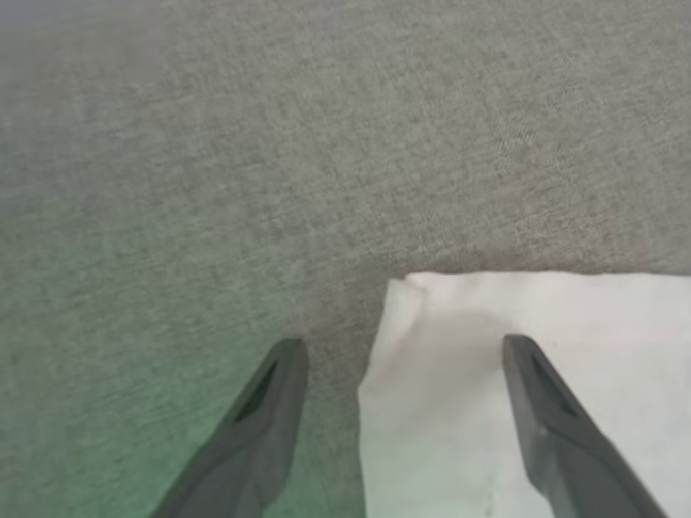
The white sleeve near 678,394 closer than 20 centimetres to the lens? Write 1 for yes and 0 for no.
1
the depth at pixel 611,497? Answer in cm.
About 6.2 centimetres.
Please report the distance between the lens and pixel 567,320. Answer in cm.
It's 12.6 centimetres away.
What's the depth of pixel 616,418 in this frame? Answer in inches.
Estimated at 4.8 inches.
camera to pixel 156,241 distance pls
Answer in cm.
That's 12.5 centimetres.
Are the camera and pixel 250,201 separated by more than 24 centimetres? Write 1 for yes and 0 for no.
0
